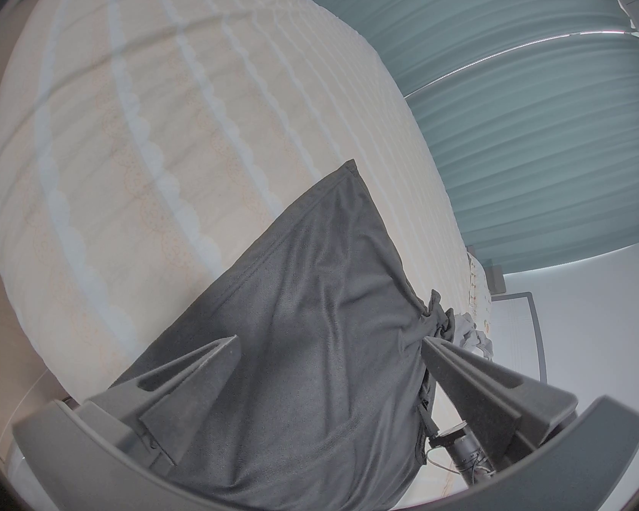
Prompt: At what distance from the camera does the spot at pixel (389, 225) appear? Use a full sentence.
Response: Relative to the camera, the spot at pixel (389, 225) sits at a depth of 13.2 inches.

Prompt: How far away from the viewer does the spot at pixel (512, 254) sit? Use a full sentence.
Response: From the lens, the spot at pixel (512, 254) is about 49.3 inches away.

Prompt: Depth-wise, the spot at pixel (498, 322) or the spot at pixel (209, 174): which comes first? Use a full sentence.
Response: Comparing the spot at pixel (498, 322) with the spot at pixel (209, 174), the nearer to the camera is the spot at pixel (209, 174).

